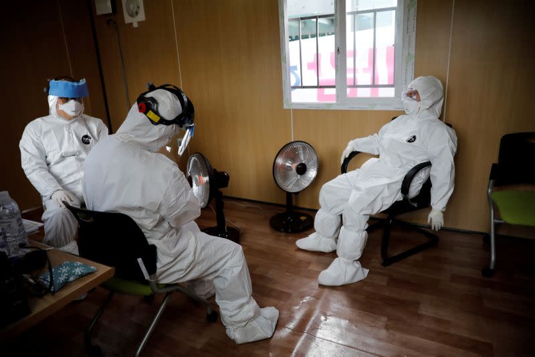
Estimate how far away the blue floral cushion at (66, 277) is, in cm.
130.1
